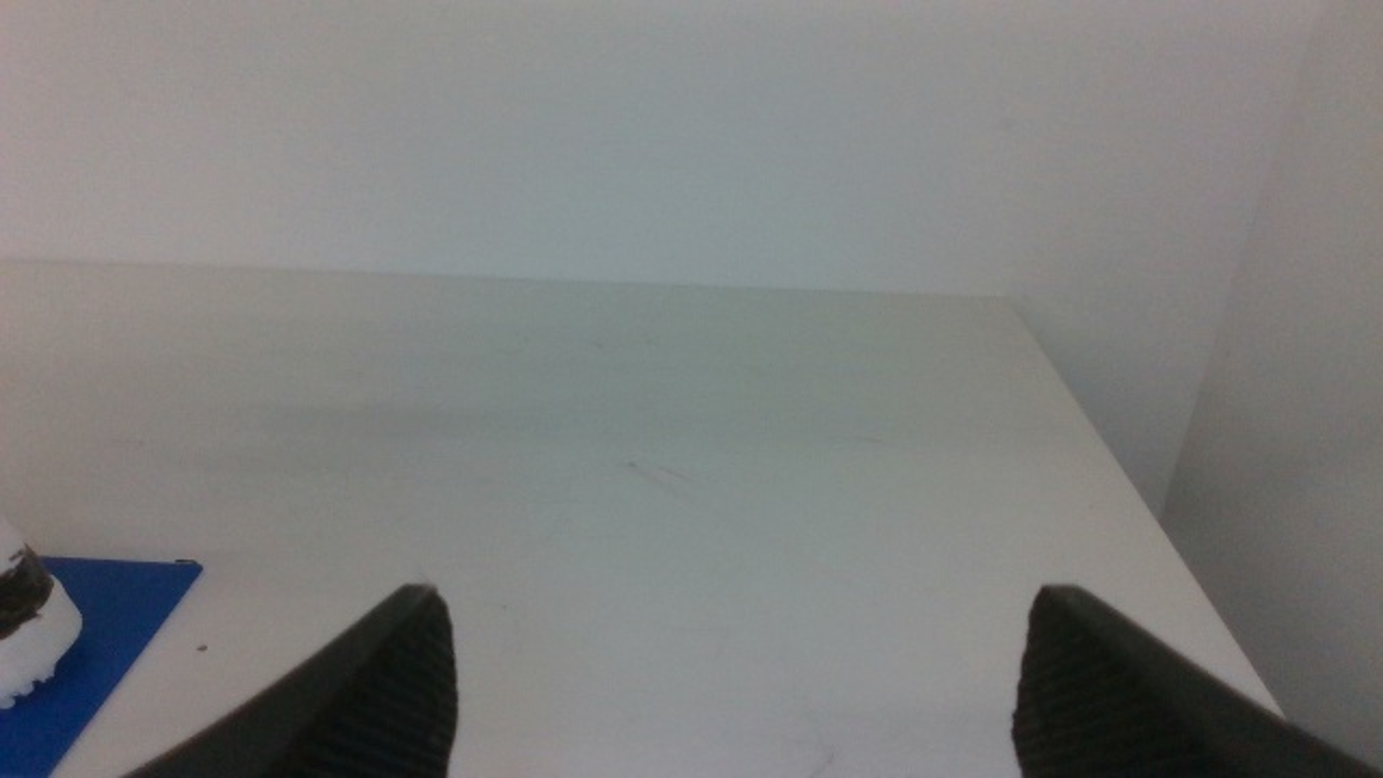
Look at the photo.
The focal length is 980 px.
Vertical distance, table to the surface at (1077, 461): 0.000 meters
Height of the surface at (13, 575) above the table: 0.041 meters
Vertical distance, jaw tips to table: 0.169 meters
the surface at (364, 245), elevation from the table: 0.017 meters
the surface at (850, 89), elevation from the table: 0.134 meters
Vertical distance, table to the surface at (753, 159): 0.088 meters
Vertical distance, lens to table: 0.252 meters
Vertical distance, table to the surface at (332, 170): 0.067 meters
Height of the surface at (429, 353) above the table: 0.000 meters
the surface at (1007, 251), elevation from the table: 0.034 meters
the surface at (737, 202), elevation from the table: 0.059 meters
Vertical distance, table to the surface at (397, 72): 0.130 meters
